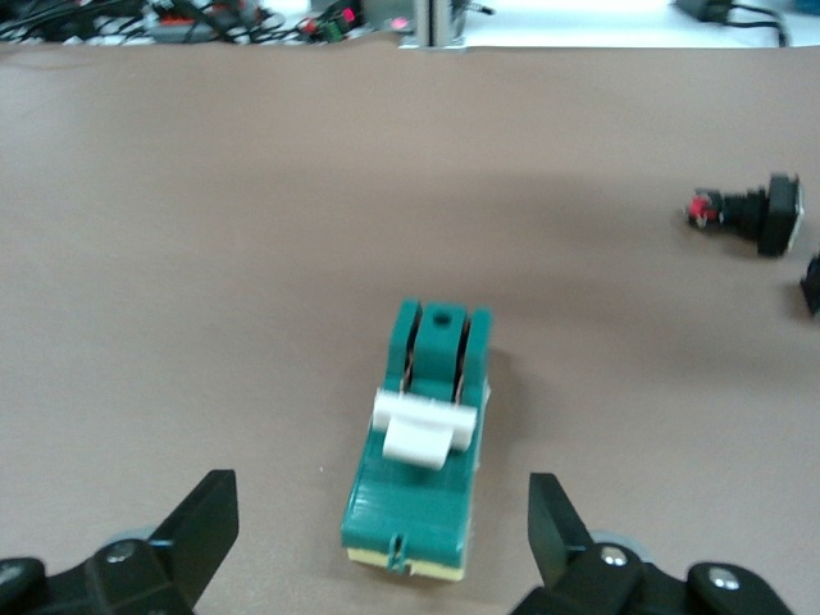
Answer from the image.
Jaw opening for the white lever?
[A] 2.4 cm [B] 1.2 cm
[A] 2.4 cm

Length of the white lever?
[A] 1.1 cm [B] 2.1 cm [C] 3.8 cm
[C] 3.8 cm

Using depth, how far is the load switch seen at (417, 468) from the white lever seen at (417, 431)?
1.5 cm

